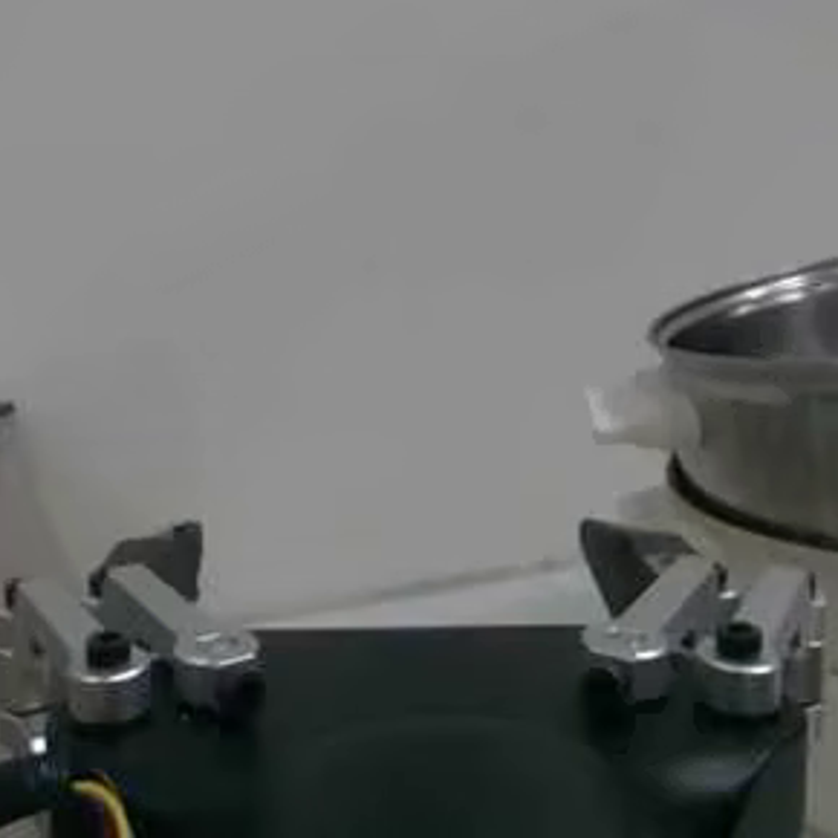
1. To pick up the white handle located at (x=645, y=417), how wide is it across?
A. 4.7cm
B. 2.6cm
C. 0.8cm
D. 1.5cm
A. 4.7cm
2. What's the depth to the white handle located at (x=645, y=417)?
A. 82.9cm
B. 42.5cm
B. 42.5cm
